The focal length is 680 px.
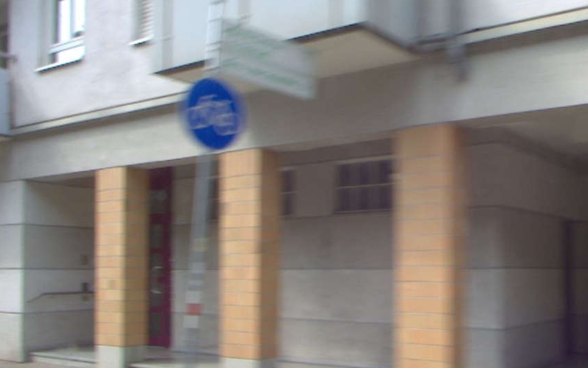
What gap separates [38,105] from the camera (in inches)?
459

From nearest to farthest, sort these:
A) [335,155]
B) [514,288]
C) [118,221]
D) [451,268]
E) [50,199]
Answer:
[451,268]
[514,288]
[335,155]
[118,221]
[50,199]

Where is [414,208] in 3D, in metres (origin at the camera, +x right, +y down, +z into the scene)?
(1.22, 0.23, 6.77)

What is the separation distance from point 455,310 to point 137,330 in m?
5.22

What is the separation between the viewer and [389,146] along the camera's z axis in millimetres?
8620

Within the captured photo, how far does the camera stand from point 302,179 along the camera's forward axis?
9.57 m

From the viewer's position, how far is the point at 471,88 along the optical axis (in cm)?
644

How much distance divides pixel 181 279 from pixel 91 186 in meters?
2.66

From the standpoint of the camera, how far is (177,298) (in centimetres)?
1112

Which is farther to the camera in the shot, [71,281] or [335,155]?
[71,281]

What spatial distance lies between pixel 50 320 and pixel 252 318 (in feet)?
16.8

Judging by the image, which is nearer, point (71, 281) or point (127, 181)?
point (127, 181)

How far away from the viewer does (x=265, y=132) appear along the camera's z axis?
8.28 metres

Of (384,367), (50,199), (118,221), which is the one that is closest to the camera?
(384,367)

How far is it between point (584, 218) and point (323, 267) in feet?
13.3

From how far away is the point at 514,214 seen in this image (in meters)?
7.79

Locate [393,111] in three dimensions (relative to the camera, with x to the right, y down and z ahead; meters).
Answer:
(1.04, -0.73, 7.06)

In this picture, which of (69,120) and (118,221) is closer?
(118,221)

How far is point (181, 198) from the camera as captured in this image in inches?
444

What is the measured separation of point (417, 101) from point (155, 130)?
415 cm

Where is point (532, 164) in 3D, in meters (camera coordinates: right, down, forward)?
(3.02, -0.26, 8.32)

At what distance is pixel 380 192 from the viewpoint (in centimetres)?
875

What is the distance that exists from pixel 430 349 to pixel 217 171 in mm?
5263
